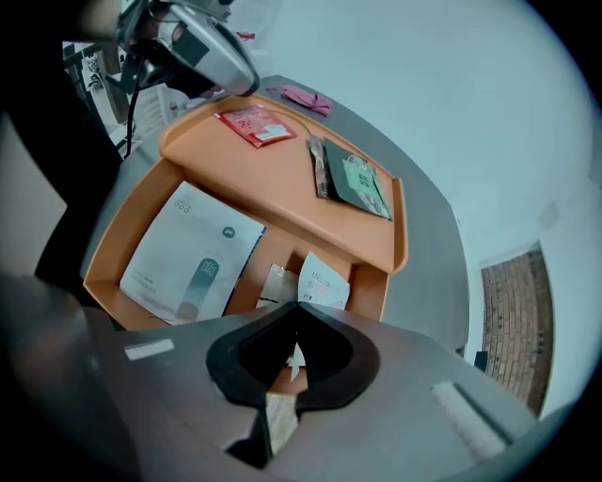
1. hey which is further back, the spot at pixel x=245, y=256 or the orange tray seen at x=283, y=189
the spot at pixel x=245, y=256
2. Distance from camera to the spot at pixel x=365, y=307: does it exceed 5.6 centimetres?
yes
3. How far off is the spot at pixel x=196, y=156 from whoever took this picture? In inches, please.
roughly 3.3 inches
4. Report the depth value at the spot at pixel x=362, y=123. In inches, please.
roughly 16.9 inches
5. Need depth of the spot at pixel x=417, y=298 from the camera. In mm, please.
roughly 221 millimetres
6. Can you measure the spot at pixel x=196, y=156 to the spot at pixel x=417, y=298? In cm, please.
roughly 38.6 centimetres
